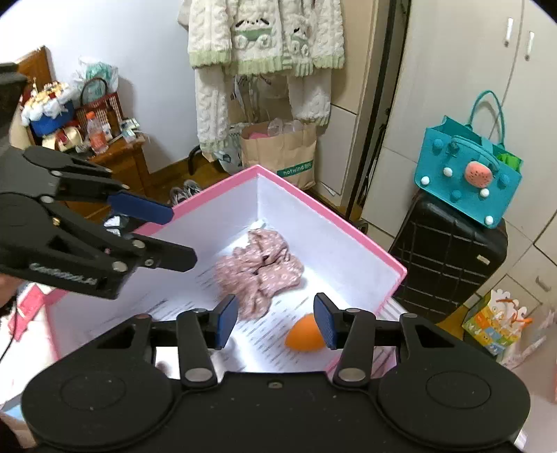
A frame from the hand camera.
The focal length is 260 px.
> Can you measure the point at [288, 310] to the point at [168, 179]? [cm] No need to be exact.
Around 141 centimeters.
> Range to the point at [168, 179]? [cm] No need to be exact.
Around 146 centimeters.
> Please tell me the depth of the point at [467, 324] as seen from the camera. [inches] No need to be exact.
Around 34 inches.
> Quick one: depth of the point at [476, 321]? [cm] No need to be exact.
Around 80 centimeters.
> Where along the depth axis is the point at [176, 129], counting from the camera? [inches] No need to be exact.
Around 51 inches.
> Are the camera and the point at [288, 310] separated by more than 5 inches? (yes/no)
Yes.
